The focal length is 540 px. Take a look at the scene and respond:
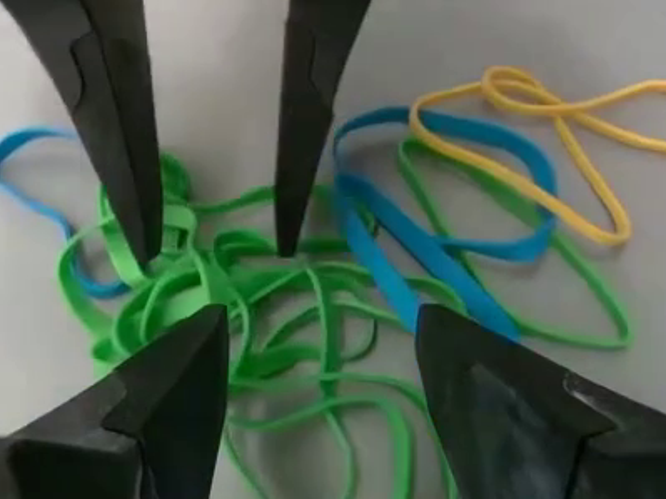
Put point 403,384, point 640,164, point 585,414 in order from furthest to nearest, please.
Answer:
point 640,164
point 403,384
point 585,414

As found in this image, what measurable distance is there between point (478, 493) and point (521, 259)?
72mm

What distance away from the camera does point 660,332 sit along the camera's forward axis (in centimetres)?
14.6

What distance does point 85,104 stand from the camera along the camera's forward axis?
11.0 centimetres

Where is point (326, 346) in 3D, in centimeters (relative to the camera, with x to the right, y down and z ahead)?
(-0.2, 2.5, 14.0)

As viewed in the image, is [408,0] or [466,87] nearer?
[466,87]

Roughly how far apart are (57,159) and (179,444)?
0.135 m

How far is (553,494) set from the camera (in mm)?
66

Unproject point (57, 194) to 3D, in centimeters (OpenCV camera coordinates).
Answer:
(-8.9, -1.8, 16.5)

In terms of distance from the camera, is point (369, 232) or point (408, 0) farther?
point (408, 0)

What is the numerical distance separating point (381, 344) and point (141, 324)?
6.3cm

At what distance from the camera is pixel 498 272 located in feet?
0.501

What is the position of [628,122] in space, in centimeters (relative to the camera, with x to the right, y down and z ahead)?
(9.0, -3.9, 17.6)

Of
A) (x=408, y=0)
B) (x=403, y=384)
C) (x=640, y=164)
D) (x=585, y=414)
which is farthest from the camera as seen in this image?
(x=408, y=0)

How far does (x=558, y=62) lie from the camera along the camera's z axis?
18.7 centimetres

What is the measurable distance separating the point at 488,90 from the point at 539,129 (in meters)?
0.020

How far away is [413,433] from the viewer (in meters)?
0.134

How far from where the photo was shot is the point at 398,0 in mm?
201

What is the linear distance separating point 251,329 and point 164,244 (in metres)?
0.036

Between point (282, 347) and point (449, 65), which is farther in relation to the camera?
point (449, 65)

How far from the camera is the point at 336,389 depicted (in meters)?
0.138

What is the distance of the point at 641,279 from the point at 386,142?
8.0 centimetres

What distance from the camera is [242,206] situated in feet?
0.528
